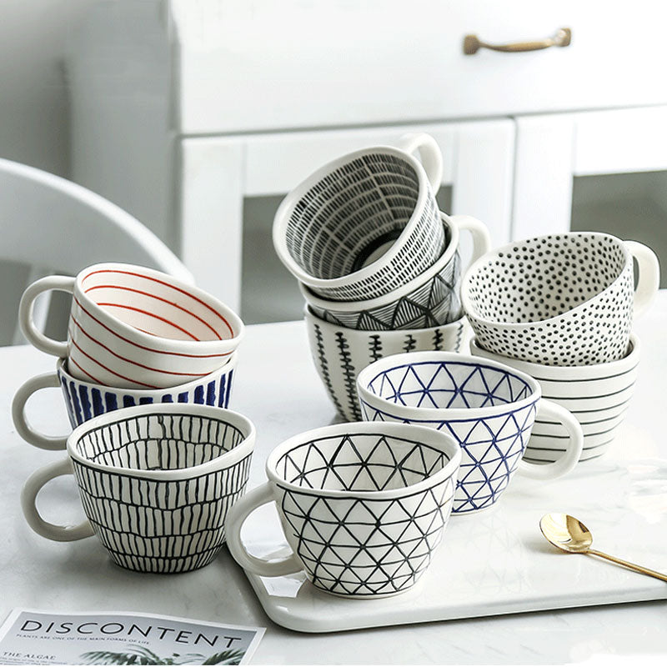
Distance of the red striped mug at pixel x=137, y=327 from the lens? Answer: About 1.105 meters
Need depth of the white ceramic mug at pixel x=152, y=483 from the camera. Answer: About 0.909 meters
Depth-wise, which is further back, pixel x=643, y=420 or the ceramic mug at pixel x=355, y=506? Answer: Pixel x=643, y=420
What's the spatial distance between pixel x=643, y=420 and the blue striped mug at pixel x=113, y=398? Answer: About 0.387 meters
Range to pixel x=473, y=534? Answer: About 0.980 meters
